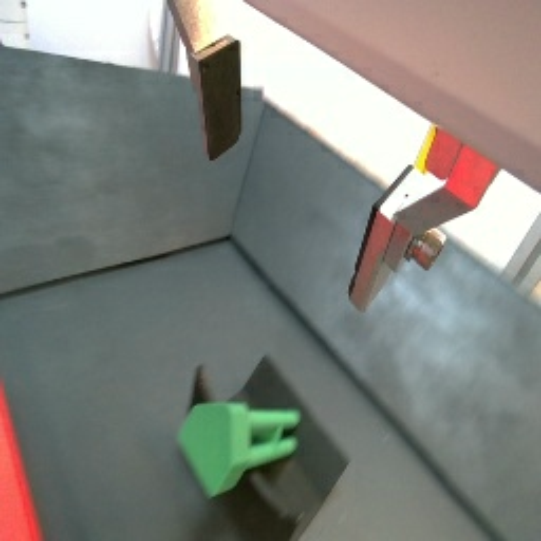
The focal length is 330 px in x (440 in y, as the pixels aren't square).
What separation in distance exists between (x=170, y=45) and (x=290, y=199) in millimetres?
623

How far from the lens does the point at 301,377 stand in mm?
421

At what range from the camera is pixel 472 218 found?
521 mm

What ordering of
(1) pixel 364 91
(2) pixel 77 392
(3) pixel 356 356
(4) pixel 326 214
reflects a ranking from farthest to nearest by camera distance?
1. (1) pixel 364 91
2. (4) pixel 326 214
3. (3) pixel 356 356
4. (2) pixel 77 392

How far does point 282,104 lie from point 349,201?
285 mm

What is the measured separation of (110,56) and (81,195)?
0.64m

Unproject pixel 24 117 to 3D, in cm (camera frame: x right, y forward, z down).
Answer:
(-27.5, 37.5, -13.4)

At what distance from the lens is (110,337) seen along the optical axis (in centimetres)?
36.9

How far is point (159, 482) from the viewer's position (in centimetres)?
28.7

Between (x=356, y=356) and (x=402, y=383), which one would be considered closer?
(x=402, y=383)

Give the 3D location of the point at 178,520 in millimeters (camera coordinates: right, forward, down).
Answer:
(-71, 272, 155)

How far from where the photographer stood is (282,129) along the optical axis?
0.61 metres

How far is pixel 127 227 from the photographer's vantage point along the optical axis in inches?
17.64

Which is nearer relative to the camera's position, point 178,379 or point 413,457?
point 178,379

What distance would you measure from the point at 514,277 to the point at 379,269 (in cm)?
45.1

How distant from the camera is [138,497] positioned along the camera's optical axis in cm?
27.3

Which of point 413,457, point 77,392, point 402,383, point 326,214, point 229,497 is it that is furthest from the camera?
point 326,214

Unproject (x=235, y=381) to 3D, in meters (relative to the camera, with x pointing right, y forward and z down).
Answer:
(-0.033, 0.383, 0.094)

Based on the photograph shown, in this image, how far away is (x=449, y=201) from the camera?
0.305ft

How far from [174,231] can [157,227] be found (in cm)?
2.7

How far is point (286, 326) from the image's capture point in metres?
0.48

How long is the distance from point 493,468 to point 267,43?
69.9 cm

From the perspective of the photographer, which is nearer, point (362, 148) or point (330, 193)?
point (330, 193)
